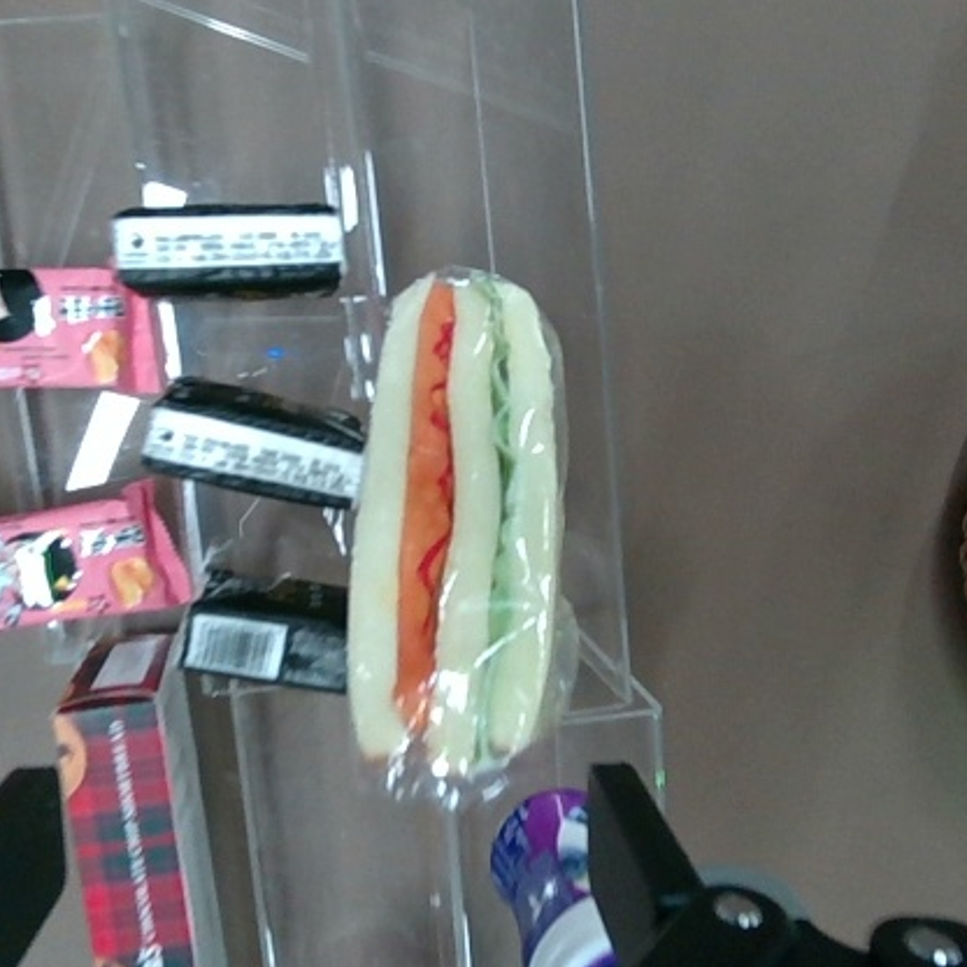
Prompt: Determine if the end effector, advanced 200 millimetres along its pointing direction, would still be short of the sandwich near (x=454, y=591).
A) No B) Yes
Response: A

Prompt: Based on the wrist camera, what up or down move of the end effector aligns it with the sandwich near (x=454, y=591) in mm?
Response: Up: 13 millimetres

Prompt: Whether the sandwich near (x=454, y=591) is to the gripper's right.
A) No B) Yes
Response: B

